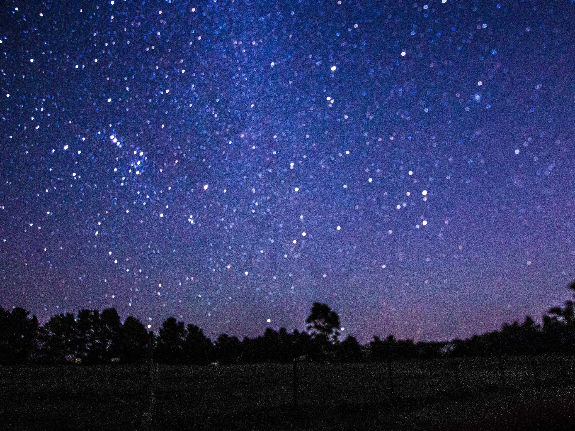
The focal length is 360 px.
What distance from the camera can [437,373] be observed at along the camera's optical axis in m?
27.5

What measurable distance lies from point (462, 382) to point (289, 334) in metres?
67.5

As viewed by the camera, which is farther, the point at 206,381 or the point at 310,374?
the point at 310,374

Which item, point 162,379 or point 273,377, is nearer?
point 162,379

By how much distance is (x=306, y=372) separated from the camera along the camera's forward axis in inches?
1068

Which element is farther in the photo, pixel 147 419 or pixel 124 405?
pixel 124 405

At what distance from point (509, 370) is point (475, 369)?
4968 mm

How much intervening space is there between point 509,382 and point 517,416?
495 inches

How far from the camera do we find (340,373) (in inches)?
1030

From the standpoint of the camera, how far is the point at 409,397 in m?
12.7

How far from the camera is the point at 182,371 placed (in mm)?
25631

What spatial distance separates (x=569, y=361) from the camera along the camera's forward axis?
32196mm

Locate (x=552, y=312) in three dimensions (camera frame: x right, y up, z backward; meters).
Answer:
(57.15, -21.19, -75.19)

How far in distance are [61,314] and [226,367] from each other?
43.3m

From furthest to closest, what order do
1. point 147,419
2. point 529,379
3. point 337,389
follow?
point 529,379
point 337,389
point 147,419

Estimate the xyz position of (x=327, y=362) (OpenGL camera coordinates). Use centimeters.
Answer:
(553, -1997, -4820)

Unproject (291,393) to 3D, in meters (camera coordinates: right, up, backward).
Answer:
(0.21, -7.34, -14.71)

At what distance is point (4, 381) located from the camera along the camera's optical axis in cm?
948

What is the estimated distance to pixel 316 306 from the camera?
63.9 meters

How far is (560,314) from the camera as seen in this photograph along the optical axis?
241 ft

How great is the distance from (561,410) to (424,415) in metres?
3.26

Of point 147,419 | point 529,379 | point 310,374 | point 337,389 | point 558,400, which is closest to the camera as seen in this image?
point 147,419

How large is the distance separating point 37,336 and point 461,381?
160ft
